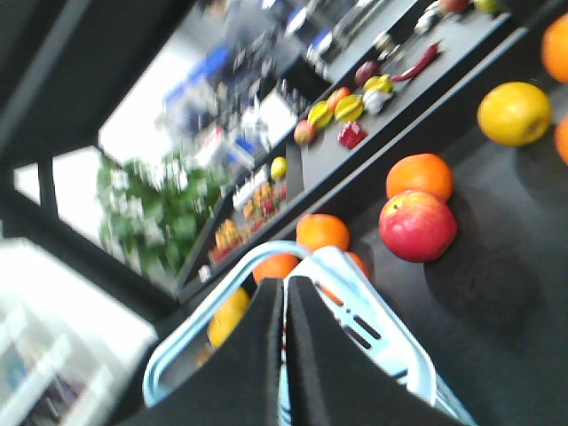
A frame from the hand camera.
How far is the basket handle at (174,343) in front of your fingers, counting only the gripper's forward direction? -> 18.0cm
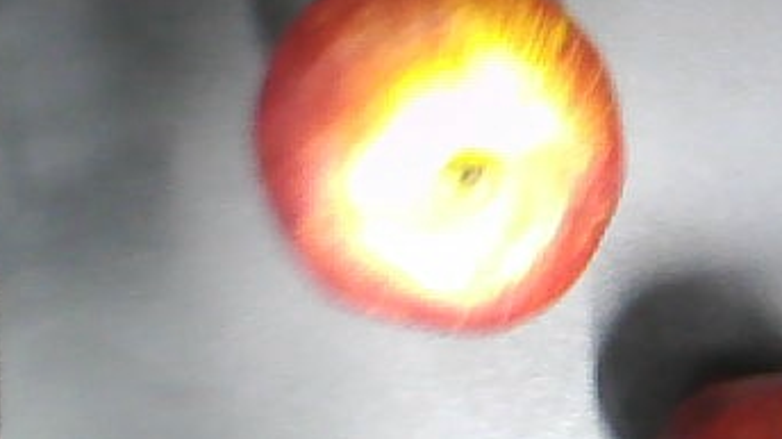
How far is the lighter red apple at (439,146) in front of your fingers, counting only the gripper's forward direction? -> 6.9cm
